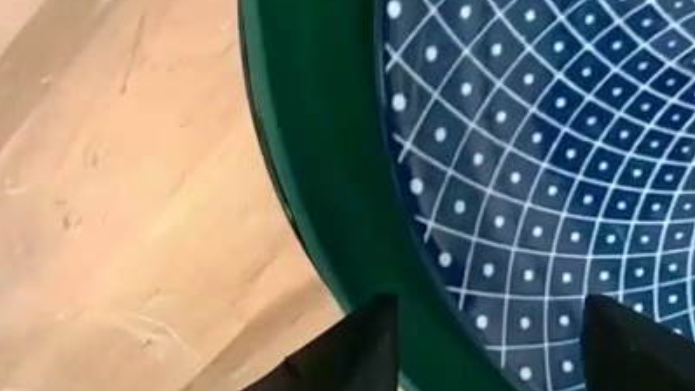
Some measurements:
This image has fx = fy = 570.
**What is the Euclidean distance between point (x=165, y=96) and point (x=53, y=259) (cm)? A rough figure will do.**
The actual distance between point (x=165, y=96) and point (x=53, y=259) is close to 6cm.

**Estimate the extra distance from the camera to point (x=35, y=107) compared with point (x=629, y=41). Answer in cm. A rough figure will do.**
Depth-wise, point (x=35, y=107) exceeds point (x=629, y=41) by 4cm.

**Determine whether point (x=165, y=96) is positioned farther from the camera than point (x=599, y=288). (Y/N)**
Y

